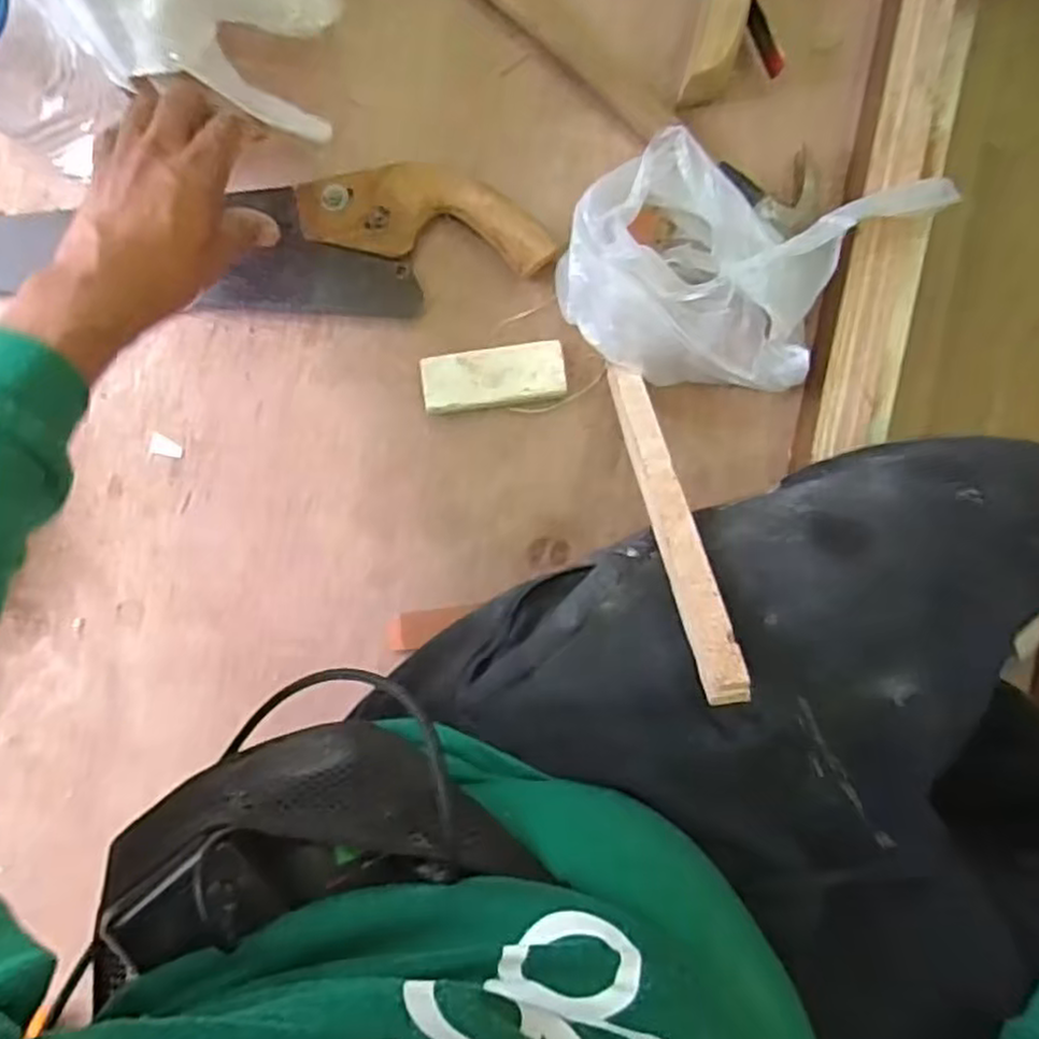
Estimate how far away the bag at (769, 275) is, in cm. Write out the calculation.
Endpoints: (577, 202), (956, 202)
Actual span ≈ 26.5 cm
Span in the image = 956 - 577 = 379 px
Focal length ≈ 760 px
Depth = focal length * actual span / span in the image = 760 * 26.5 / 379 = 53.1 cm
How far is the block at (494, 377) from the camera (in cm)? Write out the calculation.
Endpoints: (421, 388), (566, 369)
Actual span ≈ 10.6 cm
Span in the image = sqrt((566 - 421)^2 + (388 - 369)^2) = 146 px
Depth = focal length * actual span / span in the image = 760 * 10.6 / 146 = 55.2 cm
